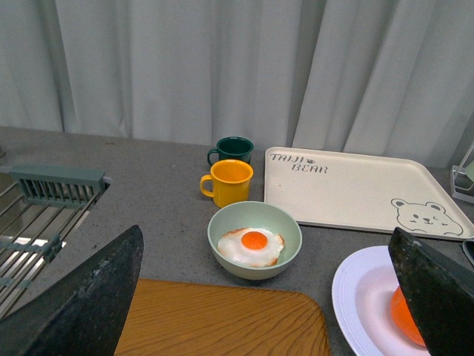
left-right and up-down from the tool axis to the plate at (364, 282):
167 mm right, 254 mm down.
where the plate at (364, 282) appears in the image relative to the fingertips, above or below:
Below.
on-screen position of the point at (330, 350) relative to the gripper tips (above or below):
Below.
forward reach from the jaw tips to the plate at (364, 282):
202 mm.
